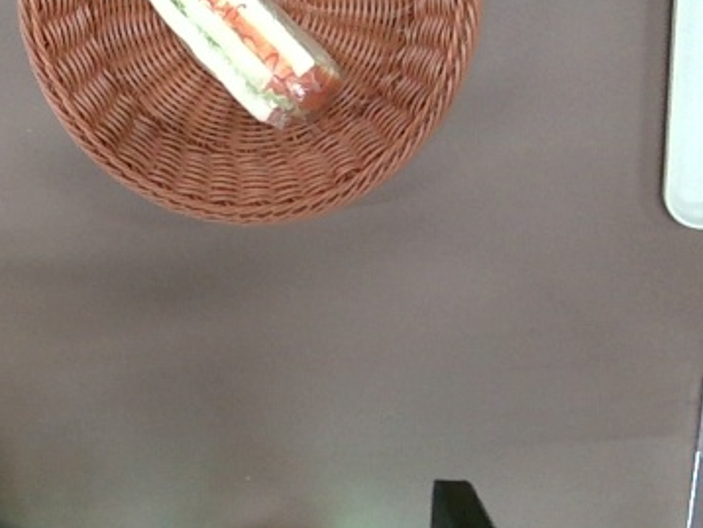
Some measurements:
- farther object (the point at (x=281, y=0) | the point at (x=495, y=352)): the point at (x=495, y=352)
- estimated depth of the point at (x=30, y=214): 0.570 m
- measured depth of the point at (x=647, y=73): 0.570 m
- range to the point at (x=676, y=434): 0.704 m
